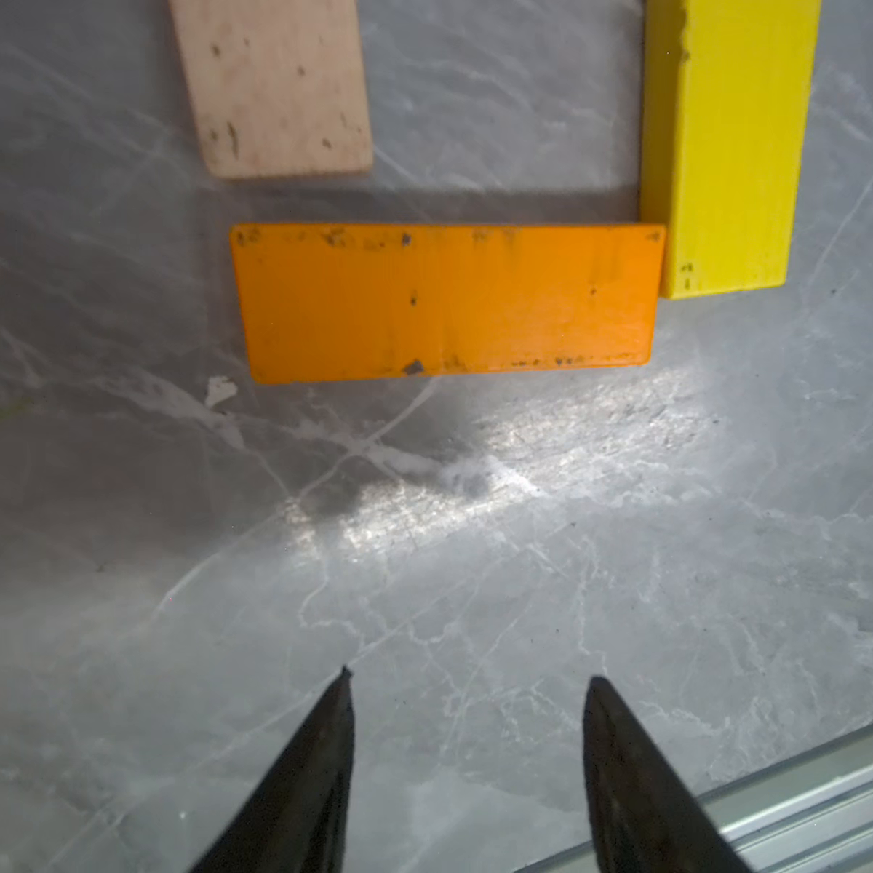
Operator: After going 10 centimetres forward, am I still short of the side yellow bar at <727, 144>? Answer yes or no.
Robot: No
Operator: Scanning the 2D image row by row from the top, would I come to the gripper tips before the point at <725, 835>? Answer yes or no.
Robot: Yes
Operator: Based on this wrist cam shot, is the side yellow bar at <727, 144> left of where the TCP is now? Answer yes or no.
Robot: No
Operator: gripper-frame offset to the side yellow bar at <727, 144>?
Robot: Right: 5.2 centimetres, up: 9.2 centimetres, forward: 5.2 centimetres
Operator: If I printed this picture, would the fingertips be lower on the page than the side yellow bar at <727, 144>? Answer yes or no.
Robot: Yes
